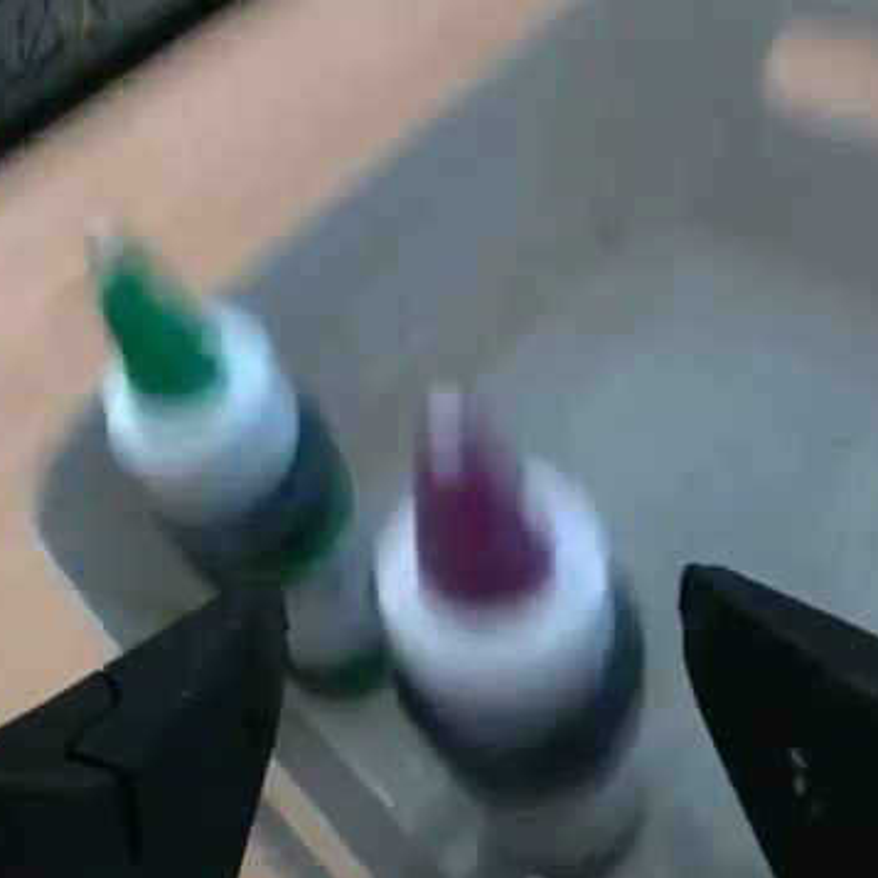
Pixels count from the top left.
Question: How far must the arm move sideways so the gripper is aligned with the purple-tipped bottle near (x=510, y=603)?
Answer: right 2 millimeters

